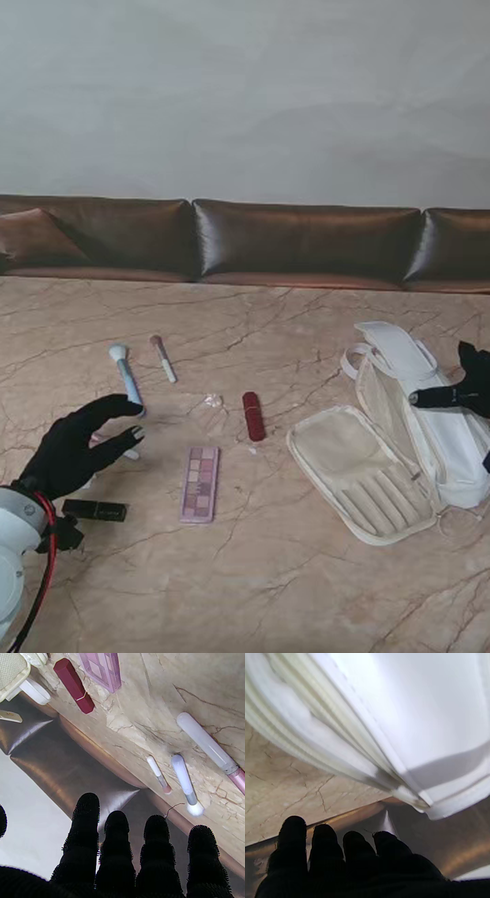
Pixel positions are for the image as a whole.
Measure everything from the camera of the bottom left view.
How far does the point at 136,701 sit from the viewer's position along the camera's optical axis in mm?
200

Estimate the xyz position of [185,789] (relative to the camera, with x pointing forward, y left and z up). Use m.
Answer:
(0.274, -0.092, -0.020)

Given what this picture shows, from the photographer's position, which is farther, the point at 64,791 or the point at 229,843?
the point at 64,791

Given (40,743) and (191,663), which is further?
(40,743)

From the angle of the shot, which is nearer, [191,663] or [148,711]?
[191,663]

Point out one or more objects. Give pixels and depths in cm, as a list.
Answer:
- big pink-ferruled brush [224, 763]: 16.0 cm

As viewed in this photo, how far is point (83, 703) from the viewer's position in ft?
0.969

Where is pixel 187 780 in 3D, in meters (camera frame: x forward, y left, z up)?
(0.257, -0.089, -0.007)

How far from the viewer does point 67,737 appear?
62.9cm

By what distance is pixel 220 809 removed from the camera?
27.7cm

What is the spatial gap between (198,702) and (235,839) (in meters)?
0.299

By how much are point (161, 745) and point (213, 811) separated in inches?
6.31

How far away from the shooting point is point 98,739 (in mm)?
545

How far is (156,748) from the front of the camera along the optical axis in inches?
10.15

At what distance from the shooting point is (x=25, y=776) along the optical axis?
57.3cm

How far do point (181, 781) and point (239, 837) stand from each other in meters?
0.160

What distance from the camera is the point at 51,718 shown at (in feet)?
2.166

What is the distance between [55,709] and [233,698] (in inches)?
25.70
